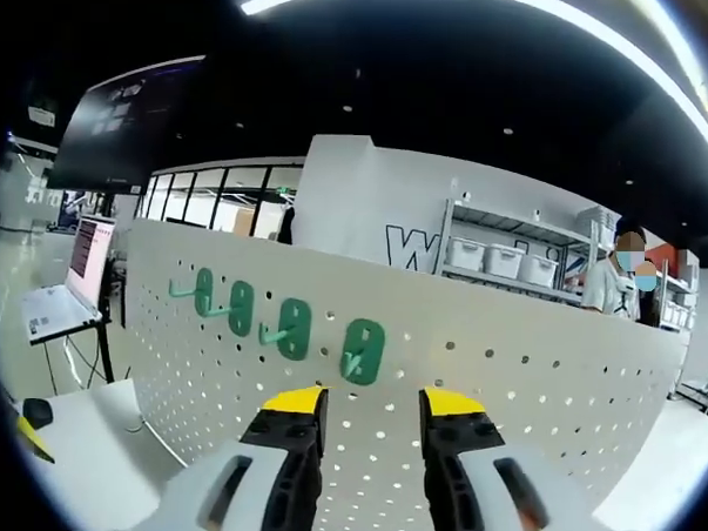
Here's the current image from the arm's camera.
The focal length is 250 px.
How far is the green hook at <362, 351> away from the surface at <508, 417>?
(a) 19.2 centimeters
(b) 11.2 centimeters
(b) 11.2 centimeters
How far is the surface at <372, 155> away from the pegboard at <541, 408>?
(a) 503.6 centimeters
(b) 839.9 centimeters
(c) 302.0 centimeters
(c) 302.0 centimeters
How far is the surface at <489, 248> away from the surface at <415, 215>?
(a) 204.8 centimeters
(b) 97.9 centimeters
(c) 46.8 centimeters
(b) 97.9 centimeters
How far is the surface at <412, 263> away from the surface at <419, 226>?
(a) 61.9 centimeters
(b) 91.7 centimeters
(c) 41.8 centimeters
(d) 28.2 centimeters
(c) 41.8 centimeters
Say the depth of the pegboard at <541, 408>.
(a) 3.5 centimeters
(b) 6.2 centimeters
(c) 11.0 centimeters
(c) 11.0 centimeters
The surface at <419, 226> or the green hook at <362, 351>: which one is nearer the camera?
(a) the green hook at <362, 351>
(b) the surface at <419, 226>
(a) the green hook at <362, 351>
